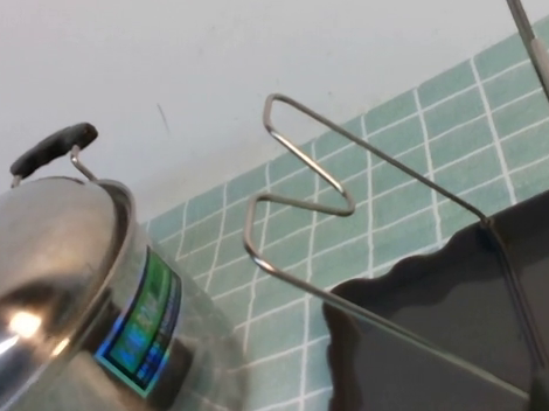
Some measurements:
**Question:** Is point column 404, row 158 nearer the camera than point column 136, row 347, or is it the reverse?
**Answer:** point column 136, row 347

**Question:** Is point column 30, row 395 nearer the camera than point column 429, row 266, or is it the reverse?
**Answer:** point column 30, row 395

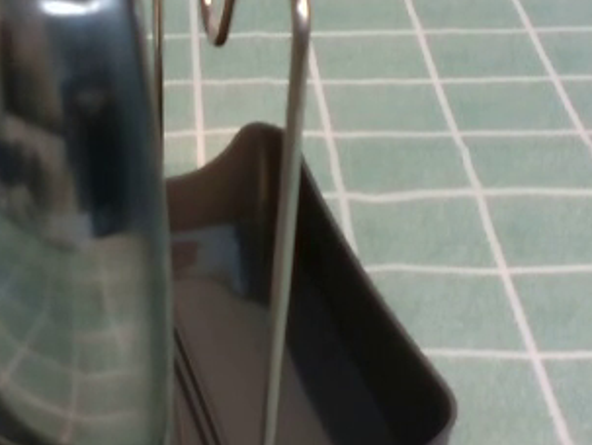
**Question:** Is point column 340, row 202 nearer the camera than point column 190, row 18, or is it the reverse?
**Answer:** point column 340, row 202

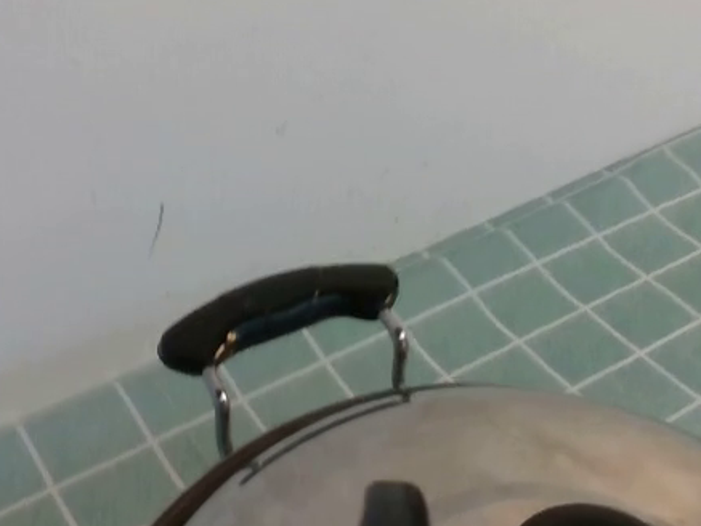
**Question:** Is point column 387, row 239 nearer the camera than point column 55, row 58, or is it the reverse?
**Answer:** point column 55, row 58

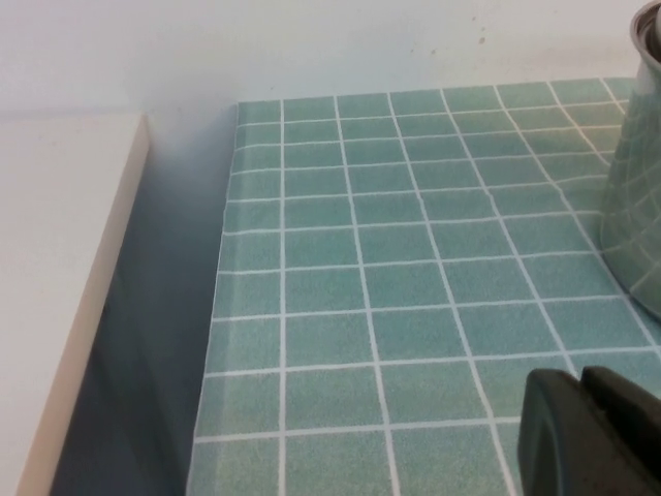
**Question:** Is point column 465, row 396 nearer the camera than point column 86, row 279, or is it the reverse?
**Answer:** point column 465, row 396

